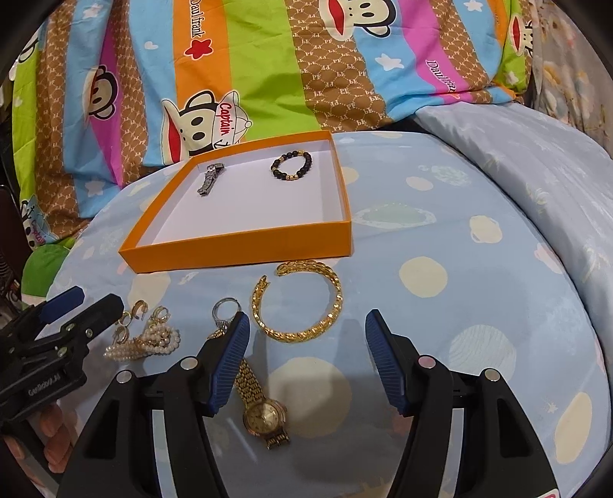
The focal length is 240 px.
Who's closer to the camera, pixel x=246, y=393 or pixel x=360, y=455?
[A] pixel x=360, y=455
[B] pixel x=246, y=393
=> [A]
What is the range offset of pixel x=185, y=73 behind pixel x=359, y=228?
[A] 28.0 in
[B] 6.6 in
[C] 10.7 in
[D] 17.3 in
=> [B]
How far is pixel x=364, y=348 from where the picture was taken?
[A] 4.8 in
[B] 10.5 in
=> [A]
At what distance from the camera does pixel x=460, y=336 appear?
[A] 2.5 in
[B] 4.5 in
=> [B]
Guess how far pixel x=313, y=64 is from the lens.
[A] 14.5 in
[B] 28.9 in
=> [A]
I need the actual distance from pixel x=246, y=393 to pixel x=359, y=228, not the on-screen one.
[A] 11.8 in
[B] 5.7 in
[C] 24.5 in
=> [B]
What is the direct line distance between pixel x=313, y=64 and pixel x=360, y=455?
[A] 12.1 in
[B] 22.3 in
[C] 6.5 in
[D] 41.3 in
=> [B]
